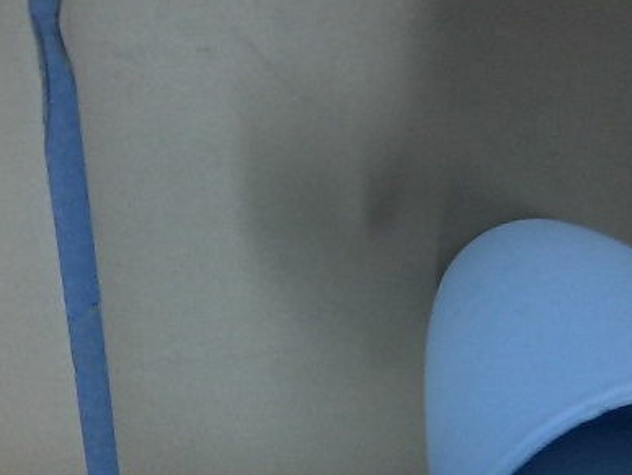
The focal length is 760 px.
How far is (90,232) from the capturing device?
8.37 inches

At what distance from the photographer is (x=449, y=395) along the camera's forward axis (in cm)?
15.6

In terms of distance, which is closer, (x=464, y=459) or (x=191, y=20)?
(x=464, y=459)

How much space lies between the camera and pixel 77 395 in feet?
0.76

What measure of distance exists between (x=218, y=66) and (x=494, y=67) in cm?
7.1

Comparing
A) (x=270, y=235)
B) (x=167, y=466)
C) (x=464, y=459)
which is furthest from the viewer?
(x=167, y=466)

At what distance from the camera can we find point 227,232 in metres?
0.21

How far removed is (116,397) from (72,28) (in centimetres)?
10.8

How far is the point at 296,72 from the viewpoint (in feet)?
0.64

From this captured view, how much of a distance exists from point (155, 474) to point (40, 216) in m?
0.09

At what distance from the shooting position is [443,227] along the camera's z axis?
0.694 feet

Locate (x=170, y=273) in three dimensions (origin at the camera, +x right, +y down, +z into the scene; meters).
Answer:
(-0.041, 0.010, 0.217)

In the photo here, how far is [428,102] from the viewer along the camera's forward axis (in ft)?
0.65

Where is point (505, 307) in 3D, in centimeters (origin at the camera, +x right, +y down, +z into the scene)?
(4.2, 1.6, 16.7)

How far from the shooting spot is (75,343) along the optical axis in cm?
22.6

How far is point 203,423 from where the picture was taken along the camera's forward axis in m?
0.24

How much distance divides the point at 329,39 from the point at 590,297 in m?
0.09

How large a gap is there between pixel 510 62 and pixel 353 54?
4.1cm

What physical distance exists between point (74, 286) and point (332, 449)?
0.307ft

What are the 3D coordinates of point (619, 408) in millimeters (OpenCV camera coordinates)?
(84, 48, 204)

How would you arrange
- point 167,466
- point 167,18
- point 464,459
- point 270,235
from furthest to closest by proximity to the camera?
point 167,466
point 270,235
point 167,18
point 464,459

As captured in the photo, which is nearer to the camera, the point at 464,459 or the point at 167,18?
the point at 464,459

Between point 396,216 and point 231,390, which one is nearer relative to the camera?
point 396,216
